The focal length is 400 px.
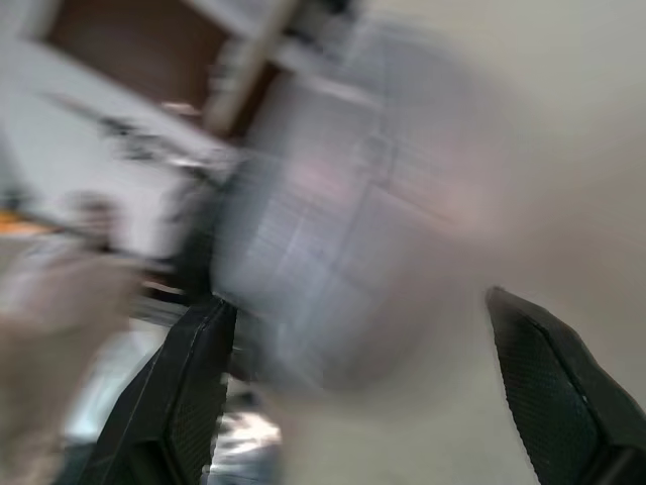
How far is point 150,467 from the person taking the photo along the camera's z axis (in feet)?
0.199

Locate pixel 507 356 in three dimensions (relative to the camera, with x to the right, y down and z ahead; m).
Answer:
(0.044, 0.027, 0.091)

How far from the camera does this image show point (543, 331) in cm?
7.9

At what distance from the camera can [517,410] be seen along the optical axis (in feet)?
0.279

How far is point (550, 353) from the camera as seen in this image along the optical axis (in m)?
0.076

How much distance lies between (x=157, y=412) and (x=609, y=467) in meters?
0.072

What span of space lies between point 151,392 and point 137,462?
0.035 ft

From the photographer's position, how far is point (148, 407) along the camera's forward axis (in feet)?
0.214

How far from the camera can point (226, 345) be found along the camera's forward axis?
3.58 inches

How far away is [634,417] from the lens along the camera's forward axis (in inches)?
2.50

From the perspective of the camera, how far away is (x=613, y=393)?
6.7cm

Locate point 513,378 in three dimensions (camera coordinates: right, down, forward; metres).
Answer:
(0.044, 0.031, 0.088)

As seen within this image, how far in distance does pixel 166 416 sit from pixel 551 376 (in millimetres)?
70

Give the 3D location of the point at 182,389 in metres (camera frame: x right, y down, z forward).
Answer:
(-0.024, 0.027, 0.071)

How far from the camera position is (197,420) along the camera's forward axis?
0.071 m

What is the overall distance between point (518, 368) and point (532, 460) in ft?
0.058
